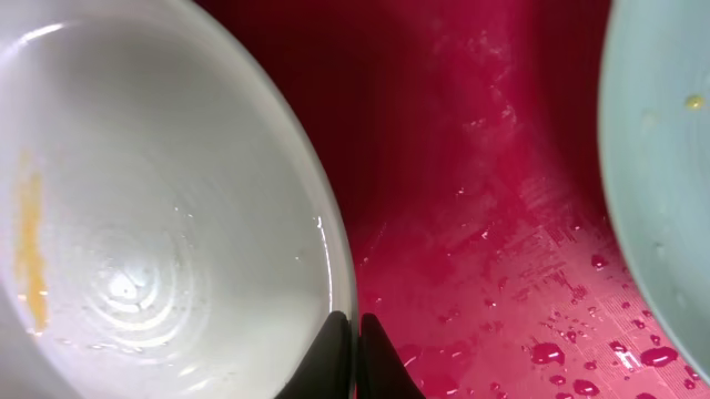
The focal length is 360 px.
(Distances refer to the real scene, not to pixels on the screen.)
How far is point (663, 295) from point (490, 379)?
2.22 inches

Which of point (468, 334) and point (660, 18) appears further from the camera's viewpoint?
point (468, 334)

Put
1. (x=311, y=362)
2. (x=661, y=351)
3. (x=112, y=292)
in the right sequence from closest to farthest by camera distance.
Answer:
(x=311, y=362) < (x=661, y=351) < (x=112, y=292)

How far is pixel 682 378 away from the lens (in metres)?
0.096

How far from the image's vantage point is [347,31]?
95 millimetres

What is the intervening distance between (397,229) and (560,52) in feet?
0.199

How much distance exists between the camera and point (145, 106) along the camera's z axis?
0.357ft

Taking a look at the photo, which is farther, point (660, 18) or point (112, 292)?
point (112, 292)

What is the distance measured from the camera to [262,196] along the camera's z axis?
110 millimetres

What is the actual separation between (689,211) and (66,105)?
16.9cm

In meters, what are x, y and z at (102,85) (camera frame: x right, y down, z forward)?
(-0.075, -0.034, 0.107)

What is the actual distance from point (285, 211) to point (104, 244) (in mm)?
65

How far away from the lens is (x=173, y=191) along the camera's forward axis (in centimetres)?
11.5

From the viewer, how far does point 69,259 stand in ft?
0.401

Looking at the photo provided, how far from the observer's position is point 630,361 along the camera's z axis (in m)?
0.099

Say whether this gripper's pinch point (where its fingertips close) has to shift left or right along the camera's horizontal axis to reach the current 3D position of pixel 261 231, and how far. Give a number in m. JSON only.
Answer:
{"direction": "left", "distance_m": 0.028}

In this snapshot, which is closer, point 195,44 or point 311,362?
point 311,362

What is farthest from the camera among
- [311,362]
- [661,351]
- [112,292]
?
[112,292]

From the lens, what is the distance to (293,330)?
117mm

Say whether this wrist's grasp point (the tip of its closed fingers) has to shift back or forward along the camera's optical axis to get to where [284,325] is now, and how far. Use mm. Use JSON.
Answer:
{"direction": "forward", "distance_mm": 22}

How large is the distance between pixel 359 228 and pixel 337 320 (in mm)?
32

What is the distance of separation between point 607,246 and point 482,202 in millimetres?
33

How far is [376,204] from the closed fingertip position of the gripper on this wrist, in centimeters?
3.6

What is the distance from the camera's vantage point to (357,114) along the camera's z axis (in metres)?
0.101

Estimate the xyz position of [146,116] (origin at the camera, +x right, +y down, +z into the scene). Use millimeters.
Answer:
(-63, -25, 110)

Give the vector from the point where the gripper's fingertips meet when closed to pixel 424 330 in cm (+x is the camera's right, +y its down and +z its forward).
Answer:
(2.3, 0.7, 1.9)

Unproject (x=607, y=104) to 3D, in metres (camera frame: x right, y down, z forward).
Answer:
(0.056, -0.020, 0.078)
